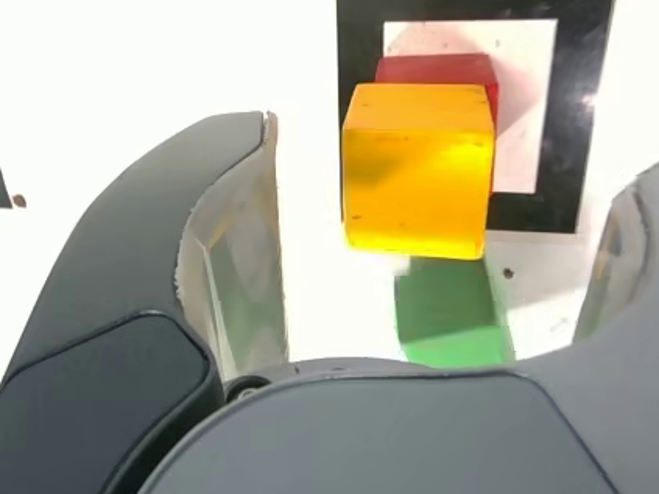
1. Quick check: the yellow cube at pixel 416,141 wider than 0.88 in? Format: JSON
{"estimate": true}
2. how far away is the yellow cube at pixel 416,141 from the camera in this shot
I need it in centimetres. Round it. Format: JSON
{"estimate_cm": 17}
